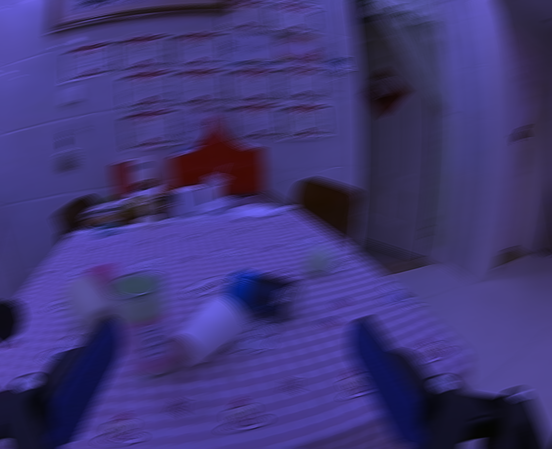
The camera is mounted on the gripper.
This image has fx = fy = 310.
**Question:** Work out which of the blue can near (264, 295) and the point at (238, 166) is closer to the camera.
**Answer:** The blue can near (264, 295)

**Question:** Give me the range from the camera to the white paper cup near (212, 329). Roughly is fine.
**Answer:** 39 cm

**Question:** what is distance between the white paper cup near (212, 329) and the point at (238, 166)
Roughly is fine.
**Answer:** 106 cm

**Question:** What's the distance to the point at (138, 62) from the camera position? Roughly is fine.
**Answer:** 125 cm

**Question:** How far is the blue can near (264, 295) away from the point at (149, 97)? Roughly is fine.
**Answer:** 127 cm

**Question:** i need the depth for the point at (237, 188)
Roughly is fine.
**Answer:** 139 cm

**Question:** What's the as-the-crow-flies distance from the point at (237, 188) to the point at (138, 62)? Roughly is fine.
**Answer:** 81 cm

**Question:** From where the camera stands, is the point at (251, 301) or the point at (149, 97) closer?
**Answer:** The point at (251, 301)

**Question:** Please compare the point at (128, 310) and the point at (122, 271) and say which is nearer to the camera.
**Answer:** The point at (128, 310)

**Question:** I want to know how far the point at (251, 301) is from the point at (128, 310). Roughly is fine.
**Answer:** 22 cm

